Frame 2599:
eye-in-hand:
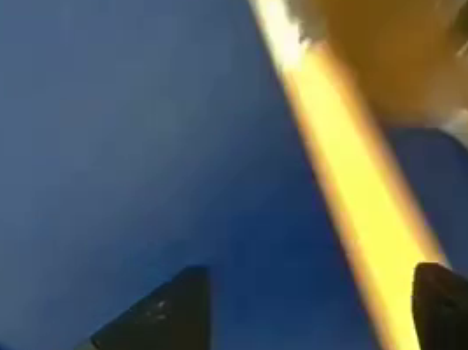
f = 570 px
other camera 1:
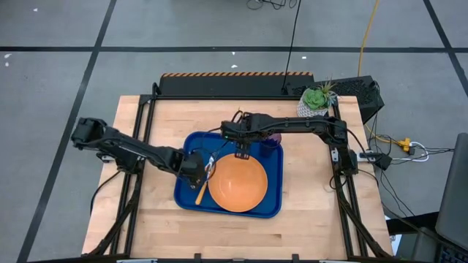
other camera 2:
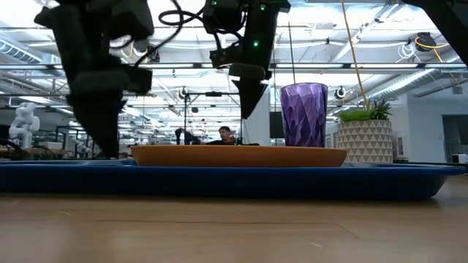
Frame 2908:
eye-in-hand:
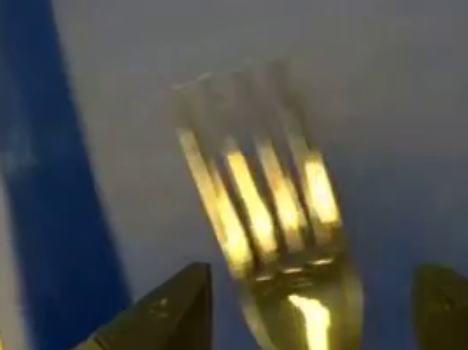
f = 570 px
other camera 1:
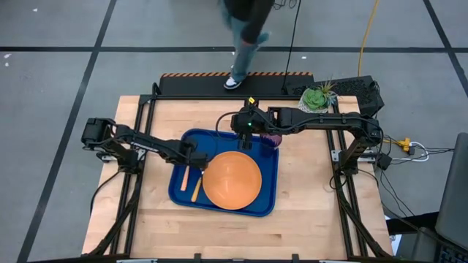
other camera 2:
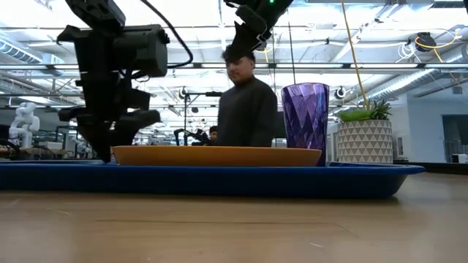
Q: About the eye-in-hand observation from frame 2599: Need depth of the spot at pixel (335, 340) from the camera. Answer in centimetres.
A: 13.9
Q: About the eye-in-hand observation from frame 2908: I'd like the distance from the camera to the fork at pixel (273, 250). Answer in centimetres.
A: 12.4
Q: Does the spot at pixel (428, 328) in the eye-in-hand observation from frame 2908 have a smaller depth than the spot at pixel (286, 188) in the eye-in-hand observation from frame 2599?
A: yes
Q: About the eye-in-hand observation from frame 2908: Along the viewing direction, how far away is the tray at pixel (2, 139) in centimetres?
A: 12.4
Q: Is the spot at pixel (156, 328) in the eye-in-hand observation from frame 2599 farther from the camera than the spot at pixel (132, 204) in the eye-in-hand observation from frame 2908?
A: no
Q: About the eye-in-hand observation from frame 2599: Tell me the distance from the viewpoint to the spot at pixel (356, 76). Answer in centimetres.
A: 12.9
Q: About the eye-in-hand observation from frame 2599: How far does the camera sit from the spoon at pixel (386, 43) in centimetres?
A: 12.8
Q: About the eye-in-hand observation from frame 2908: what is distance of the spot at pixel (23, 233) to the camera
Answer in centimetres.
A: 12.2
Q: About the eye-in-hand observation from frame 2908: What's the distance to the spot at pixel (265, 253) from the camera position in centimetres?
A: 12.4
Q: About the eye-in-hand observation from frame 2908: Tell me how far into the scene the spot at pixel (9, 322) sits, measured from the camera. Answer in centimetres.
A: 12.0
